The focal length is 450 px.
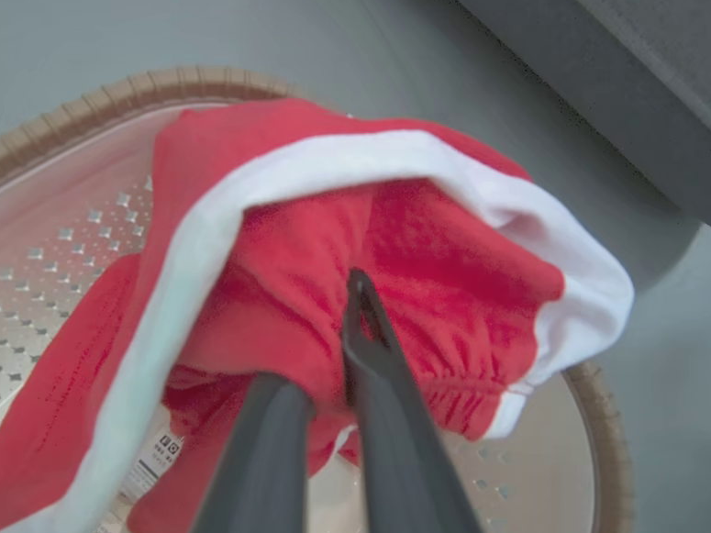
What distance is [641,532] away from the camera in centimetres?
31.0

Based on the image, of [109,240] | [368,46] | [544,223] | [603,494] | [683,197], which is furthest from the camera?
[368,46]

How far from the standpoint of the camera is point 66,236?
164mm

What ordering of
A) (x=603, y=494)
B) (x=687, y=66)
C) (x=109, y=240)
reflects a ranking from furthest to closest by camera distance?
(x=687, y=66), (x=109, y=240), (x=603, y=494)

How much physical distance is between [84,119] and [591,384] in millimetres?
178

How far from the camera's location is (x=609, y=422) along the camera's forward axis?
0.474ft

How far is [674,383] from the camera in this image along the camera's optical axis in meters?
0.35

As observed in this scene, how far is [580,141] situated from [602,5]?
0.16 m

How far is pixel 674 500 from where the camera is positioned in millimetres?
324

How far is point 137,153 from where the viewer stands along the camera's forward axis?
153 mm

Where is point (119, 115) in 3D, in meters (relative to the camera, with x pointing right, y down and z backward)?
(-0.074, -0.048, -0.137)

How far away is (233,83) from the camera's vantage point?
0.14 metres

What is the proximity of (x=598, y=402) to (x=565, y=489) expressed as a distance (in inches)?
1.40

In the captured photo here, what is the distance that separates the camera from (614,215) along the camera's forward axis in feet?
1.25

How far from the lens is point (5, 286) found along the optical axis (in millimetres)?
159

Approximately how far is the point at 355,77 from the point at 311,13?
0.07 m

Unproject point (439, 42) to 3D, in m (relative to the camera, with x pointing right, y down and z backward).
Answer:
(0.073, -0.195, -0.386)

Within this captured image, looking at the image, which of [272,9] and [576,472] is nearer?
[576,472]

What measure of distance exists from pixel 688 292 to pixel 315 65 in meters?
0.36

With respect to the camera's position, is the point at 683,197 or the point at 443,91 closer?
the point at 683,197

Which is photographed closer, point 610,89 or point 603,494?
point 603,494

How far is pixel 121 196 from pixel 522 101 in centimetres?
34.3

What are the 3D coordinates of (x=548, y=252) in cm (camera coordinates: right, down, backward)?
(4.6, -0.3, -10.8)
